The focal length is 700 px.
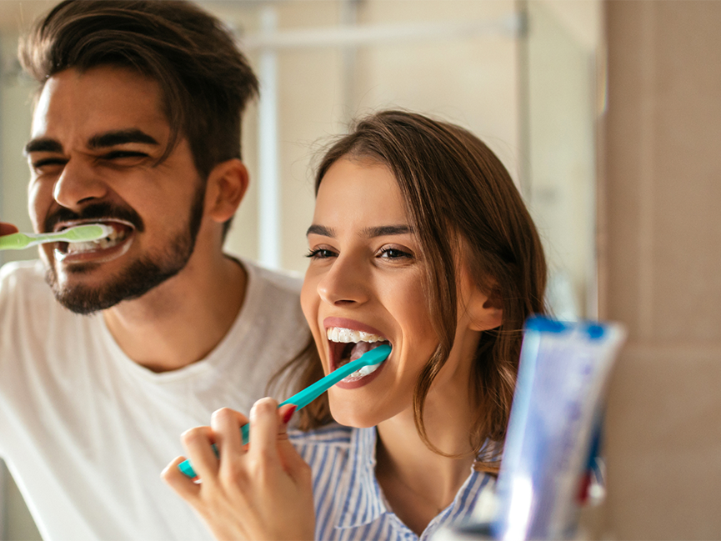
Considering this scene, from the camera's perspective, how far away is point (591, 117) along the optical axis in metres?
0.39

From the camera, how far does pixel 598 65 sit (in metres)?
0.39

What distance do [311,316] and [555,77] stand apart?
24 cm

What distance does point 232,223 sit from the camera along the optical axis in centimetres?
75

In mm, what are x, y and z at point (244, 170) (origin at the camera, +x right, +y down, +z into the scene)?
(-117, -101, 704)

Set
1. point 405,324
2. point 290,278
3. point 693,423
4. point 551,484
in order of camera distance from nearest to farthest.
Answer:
1. point 551,484
2. point 693,423
3. point 405,324
4. point 290,278

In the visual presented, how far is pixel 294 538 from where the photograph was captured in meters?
0.44

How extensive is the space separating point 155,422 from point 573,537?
0.43 metres

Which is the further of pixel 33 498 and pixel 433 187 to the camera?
pixel 33 498

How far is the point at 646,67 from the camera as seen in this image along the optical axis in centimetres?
38

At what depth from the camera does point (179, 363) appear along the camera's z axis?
69 cm

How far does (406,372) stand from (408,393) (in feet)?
0.06

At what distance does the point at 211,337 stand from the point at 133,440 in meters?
0.14

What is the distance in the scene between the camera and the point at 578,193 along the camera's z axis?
429mm

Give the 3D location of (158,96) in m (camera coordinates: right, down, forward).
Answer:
(-0.18, -0.16, 0.64)

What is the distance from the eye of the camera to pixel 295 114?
721 mm

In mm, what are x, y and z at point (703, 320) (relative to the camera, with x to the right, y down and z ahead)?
(185, 27, 376)

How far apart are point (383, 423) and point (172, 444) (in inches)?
7.4

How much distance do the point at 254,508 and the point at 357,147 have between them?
0.26 m

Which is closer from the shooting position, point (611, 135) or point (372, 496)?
point (611, 135)

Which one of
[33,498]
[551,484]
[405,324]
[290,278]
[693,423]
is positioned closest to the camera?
[551,484]

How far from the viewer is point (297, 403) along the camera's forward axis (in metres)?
0.46

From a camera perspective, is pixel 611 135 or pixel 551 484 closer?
pixel 551 484
